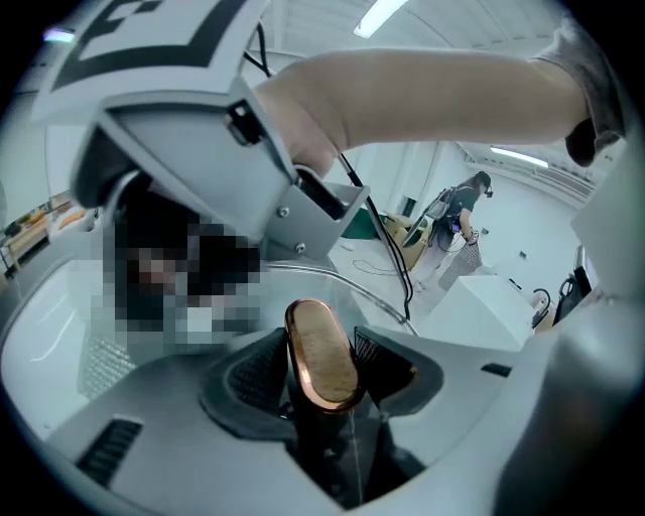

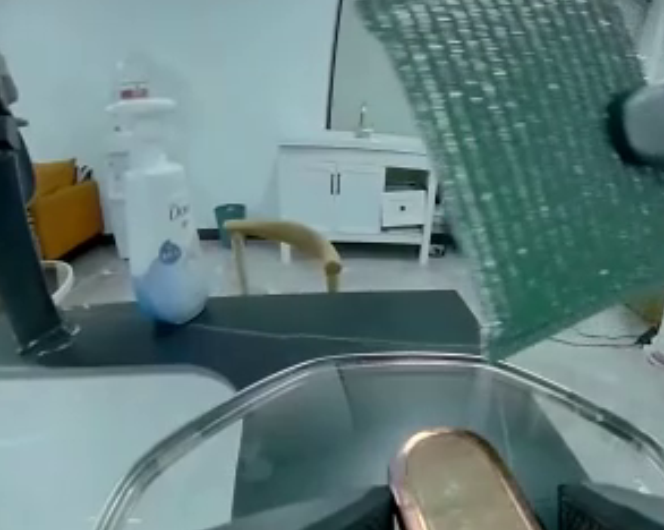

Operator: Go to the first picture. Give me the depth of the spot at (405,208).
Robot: Roughly 3.39 m
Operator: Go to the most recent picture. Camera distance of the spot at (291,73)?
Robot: Roughly 2.51 m
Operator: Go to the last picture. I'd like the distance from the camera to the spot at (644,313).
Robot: Roughly 1.60 m
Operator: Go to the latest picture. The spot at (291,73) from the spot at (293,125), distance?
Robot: Roughly 0.37 m
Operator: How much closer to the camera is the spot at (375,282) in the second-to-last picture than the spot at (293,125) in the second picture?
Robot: 1.01 m
